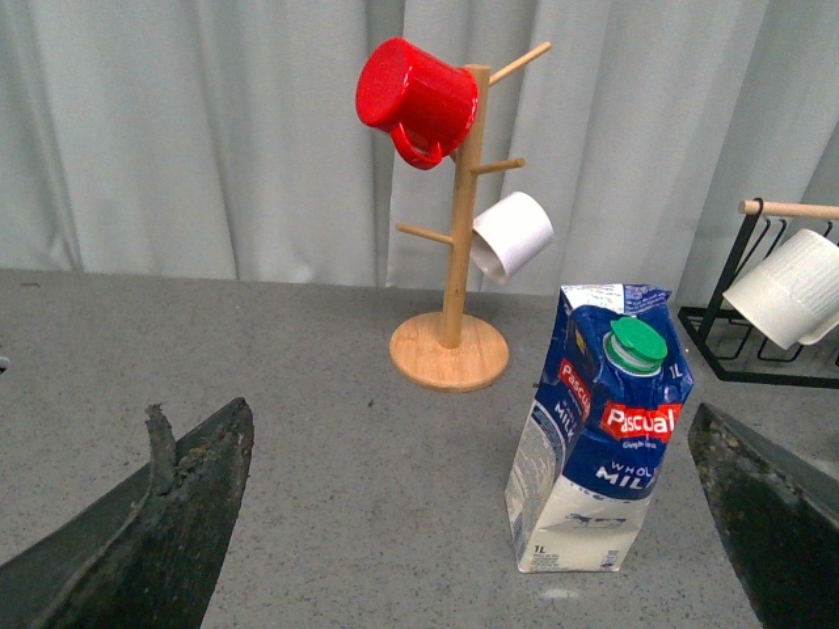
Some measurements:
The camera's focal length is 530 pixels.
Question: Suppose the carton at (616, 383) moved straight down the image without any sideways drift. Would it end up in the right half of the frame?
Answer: Yes.

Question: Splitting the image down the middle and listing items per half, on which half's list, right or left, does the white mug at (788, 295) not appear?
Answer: Left.

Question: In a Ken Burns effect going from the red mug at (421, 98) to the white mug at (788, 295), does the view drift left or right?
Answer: Right.

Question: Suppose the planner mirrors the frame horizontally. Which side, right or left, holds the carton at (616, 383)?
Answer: Left.

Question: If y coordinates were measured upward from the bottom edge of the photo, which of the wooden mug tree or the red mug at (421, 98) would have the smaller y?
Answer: The wooden mug tree.

